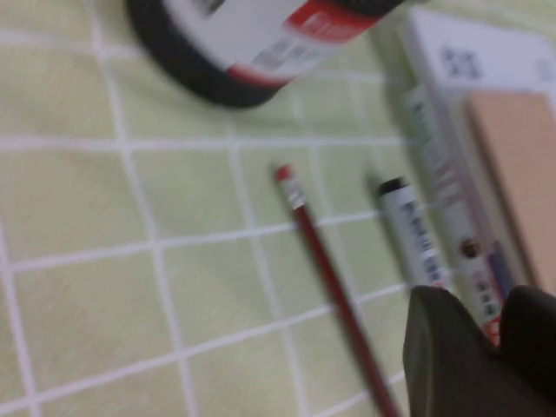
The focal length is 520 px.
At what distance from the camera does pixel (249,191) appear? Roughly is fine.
Maybe 21 cm.

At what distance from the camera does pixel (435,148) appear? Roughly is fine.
Maybe 28 cm.

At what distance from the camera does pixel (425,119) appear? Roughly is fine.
Maybe 29 cm.

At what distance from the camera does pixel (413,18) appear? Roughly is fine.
Maybe 29 cm.

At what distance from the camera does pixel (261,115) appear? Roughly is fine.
Maybe 23 cm.

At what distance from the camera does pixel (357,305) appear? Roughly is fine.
Maybe 23 cm.

